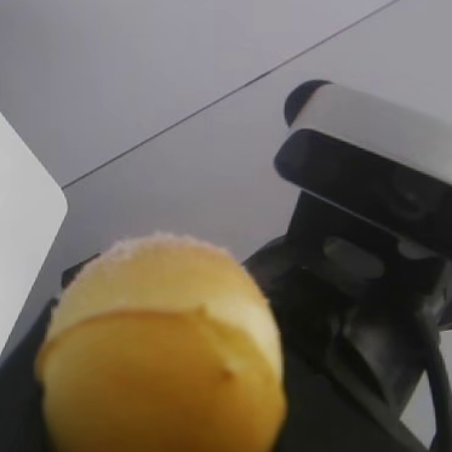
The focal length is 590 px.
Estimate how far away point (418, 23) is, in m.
0.847
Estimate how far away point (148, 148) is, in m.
1.018
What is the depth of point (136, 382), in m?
0.071
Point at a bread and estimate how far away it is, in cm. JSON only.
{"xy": [159, 360], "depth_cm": 7.0}
